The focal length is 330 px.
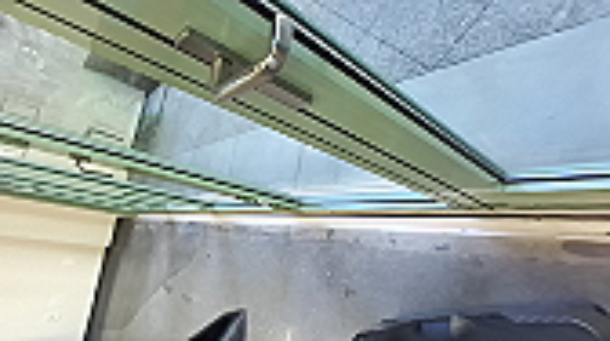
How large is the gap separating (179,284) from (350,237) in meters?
1.880

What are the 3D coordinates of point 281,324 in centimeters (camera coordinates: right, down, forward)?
(-11.8, 79.9, 169.3)

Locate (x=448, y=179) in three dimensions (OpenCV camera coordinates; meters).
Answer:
(0.359, 0.023, 0.815)

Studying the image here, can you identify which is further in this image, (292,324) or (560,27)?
(292,324)

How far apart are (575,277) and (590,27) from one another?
76.9 cm

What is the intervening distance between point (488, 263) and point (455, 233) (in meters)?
0.138

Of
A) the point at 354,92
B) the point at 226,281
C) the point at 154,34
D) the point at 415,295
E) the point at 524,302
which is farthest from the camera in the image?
the point at 226,281

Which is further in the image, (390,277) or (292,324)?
(292,324)

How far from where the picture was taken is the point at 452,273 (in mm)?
1136

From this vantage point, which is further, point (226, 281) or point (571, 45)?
point (226, 281)

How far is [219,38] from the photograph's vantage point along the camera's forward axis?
0.362 m

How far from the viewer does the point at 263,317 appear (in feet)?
5.984

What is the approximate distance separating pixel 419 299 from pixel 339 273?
393 millimetres

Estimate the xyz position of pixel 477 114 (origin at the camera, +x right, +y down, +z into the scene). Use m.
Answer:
(0.647, -0.211, 1.224)

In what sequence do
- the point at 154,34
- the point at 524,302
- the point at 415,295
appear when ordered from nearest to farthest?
the point at 154,34 < the point at 524,302 < the point at 415,295

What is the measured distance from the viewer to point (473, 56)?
129.0 cm

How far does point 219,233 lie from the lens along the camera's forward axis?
2476mm

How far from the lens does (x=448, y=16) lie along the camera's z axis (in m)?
1.427

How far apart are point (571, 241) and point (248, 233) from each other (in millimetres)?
1684

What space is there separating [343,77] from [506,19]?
3.781 feet

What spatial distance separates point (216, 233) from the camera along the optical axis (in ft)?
8.249

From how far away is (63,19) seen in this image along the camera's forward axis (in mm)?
358

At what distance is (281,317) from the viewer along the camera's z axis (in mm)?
1708
